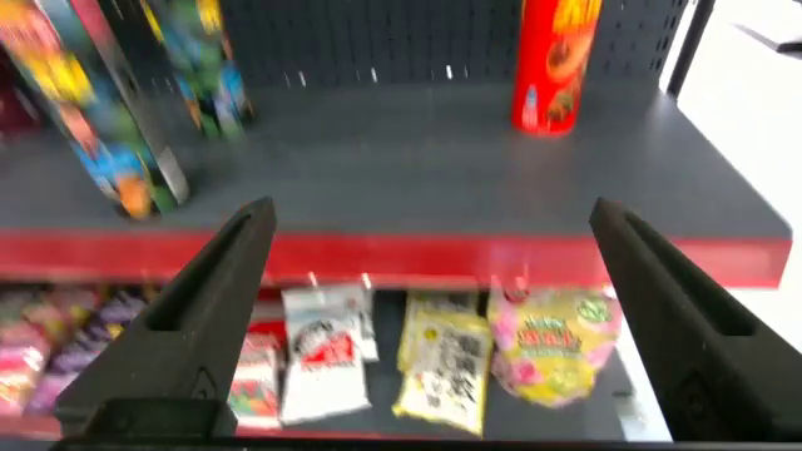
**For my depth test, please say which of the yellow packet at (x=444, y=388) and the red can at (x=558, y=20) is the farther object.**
The yellow packet, it's more distant.

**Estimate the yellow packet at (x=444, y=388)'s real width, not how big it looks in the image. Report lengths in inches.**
Around 4.9 in across.

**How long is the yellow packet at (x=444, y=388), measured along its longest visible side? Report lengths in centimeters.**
Roughly 19.0 cm at its longest.

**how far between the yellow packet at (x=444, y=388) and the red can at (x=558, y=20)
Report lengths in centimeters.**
Close to 53.0 cm.

